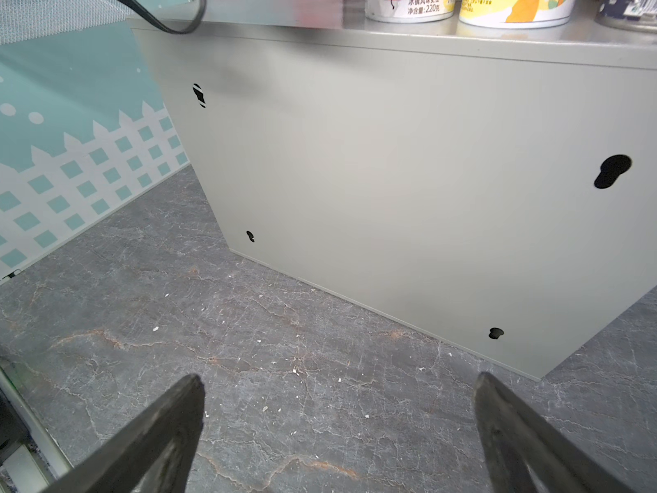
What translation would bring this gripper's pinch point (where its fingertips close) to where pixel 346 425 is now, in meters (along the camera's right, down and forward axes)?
(0.021, 0.158, 0.251)

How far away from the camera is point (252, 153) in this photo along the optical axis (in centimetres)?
33.6

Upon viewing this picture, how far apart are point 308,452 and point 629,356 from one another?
1.451 ft

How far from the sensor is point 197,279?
0.512 meters

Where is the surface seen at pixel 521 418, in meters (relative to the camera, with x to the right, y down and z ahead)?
(0.052, 0.043, 0.074)

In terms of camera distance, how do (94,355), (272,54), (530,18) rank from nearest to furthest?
1. (530,18)
2. (272,54)
3. (94,355)

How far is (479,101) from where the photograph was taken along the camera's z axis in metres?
0.187

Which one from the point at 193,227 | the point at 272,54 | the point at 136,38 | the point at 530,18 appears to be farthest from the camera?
the point at 193,227

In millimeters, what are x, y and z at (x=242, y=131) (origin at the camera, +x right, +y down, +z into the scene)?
(-99, -125, 319)

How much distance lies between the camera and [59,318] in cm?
48.2

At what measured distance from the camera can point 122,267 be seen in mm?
547

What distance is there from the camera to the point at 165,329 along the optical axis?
0.453 meters

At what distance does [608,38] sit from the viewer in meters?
0.148

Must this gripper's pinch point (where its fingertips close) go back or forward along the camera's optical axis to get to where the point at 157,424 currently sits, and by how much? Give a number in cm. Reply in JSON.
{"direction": "back", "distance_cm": 2.2}

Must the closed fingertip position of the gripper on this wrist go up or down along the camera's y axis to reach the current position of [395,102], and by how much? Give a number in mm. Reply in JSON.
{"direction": "up", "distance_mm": 155}

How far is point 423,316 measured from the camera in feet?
1.258

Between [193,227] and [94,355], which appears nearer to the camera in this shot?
[94,355]

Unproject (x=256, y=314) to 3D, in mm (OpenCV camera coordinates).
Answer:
(-116, 102, 455)

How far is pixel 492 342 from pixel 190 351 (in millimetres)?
422

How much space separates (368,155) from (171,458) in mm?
239

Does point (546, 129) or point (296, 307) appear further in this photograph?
point (296, 307)

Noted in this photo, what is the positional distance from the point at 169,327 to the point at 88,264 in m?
0.255

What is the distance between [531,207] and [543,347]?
0.187 metres

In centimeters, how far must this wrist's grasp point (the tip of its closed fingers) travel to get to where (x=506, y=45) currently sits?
20.5

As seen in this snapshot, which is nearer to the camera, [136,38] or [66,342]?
[136,38]

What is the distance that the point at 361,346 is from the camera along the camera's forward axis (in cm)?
40.8

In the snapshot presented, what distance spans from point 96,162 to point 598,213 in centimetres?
90.2
